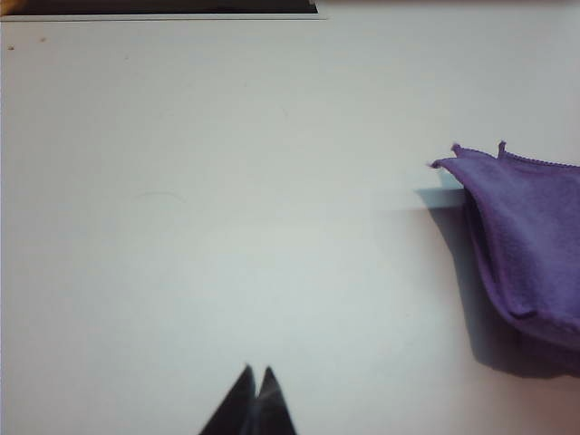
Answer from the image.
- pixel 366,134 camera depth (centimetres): 31.9
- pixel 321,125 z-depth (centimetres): 32.6
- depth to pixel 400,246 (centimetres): 24.0
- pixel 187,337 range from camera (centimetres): 19.6
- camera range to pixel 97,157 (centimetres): 29.0
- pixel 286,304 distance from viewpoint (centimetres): 21.0
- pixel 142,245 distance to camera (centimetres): 23.5
